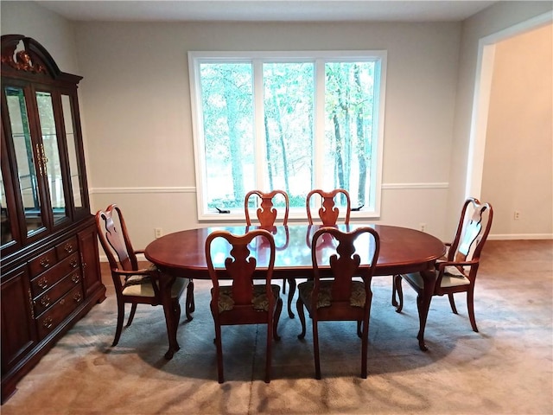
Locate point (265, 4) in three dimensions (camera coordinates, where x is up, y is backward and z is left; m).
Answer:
(1.78, -3.20, 0.09)

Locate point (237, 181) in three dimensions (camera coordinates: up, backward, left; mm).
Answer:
(304, -4195, 453)

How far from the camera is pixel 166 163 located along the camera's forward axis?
402cm

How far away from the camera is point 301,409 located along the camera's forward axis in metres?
1.94

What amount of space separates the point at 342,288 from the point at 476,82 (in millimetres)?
2768

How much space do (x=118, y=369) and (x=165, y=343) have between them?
1.14 feet

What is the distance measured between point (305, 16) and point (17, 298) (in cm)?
333

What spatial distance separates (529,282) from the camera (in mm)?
3453

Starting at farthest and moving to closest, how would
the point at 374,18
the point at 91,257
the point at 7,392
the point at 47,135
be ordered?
the point at 374,18
the point at 91,257
the point at 47,135
the point at 7,392

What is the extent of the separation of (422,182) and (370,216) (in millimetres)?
718

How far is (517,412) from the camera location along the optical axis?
1.89 m

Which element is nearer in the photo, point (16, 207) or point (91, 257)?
point (16, 207)

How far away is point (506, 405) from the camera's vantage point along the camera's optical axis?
1.94m

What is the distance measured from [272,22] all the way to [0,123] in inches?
105

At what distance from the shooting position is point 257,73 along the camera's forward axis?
3.88 metres

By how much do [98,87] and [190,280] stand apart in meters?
2.39

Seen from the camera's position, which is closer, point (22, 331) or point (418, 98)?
point (22, 331)

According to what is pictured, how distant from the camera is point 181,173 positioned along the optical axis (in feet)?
13.3

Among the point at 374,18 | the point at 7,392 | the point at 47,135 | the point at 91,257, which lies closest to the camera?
the point at 7,392

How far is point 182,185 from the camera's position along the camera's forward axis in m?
4.09

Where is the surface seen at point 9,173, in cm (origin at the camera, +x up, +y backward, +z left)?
(20, -211, 155)

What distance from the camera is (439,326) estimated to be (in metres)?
2.72

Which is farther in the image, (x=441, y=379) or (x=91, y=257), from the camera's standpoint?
(x=91, y=257)
